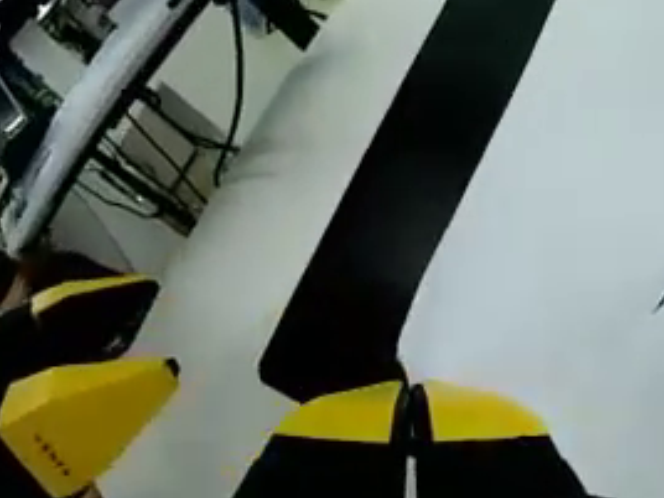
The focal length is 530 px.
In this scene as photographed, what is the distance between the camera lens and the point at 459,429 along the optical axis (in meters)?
0.091

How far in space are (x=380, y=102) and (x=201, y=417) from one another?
0.671 feet

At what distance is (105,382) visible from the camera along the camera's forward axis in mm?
119

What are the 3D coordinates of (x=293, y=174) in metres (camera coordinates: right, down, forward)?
(-0.025, -0.047, 0.330)

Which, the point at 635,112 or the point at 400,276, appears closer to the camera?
the point at 635,112

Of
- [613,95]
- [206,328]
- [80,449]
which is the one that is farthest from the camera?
[206,328]

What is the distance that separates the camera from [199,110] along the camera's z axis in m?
1.800

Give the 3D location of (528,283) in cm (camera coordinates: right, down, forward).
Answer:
(6.3, 1.3, 16.1)

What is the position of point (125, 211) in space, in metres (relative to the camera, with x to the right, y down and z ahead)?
(-0.667, -0.099, 1.591)

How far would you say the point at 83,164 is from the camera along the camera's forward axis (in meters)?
0.313

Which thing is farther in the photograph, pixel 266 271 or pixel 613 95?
pixel 266 271

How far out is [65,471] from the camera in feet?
0.388

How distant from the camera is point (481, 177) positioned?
8.05 inches

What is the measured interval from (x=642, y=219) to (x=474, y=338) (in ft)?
0.217

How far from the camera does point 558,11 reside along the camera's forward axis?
0.731ft

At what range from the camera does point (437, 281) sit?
0.633ft

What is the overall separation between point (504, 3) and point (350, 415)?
25.7 centimetres

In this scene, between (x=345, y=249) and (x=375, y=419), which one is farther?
(x=345, y=249)

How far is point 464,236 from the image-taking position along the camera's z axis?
7.66 inches

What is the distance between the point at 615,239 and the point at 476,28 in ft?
0.578

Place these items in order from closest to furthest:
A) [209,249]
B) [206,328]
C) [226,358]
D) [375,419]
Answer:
[375,419], [226,358], [206,328], [209,249]

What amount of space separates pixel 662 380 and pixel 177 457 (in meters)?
0.233

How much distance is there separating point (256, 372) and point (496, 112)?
0.166 m
